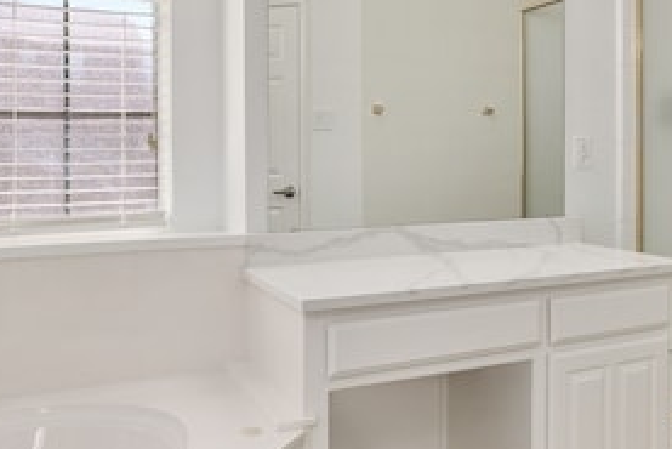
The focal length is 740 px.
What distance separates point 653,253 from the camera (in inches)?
103

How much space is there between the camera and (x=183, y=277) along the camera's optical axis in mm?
2194

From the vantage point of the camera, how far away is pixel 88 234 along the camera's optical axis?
2.31m

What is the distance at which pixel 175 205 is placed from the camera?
7.77 feet

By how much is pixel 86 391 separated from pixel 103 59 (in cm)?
94

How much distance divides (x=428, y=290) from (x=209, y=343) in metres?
0.73

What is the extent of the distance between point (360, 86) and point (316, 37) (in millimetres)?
195

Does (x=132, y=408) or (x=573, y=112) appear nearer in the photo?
(x=132, y=408)

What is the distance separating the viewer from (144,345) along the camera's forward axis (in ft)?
7.19

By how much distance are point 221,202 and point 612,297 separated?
3.98ft

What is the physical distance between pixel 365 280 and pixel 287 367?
0.92ft

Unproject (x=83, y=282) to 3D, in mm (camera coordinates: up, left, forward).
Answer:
(-140, 648, 2122)

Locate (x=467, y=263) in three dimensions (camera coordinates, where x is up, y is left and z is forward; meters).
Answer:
(-0.11, -0.39, 2.19)

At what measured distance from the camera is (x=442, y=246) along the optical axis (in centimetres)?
239

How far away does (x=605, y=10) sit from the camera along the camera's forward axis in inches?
99.9

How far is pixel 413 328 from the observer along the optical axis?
6.08ft

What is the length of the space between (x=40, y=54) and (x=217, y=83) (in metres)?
0.49

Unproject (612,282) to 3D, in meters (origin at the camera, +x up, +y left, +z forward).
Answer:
(-0.16, -0.78, 2.03)

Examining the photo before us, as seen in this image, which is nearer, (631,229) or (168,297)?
(168,297)

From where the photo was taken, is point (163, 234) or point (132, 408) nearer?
point (132, 408)

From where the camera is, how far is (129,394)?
2078 mm
